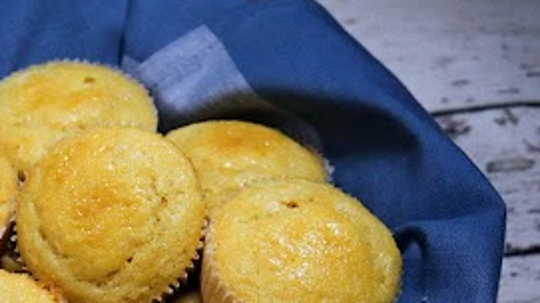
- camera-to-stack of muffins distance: 0.69 m
